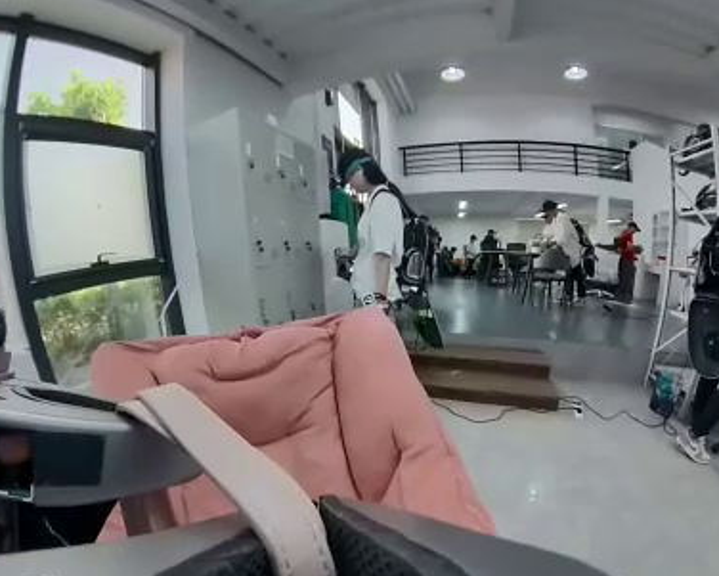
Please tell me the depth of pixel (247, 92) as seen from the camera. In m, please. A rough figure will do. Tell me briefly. Close to 2.1 m.
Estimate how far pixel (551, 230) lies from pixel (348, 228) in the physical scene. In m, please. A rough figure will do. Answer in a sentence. I get 2.7 m.
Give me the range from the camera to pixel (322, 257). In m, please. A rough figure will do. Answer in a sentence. I'd say 2.3 m.
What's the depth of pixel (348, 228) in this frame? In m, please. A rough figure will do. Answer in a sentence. The camera is 2.8 m from pixel (348, 228).
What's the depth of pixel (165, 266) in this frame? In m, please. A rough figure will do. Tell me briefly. Roughly 1.7 m from the viewpoint.
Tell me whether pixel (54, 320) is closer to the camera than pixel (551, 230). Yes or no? Yes.
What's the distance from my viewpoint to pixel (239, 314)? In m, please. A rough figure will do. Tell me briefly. About 1.6 m.
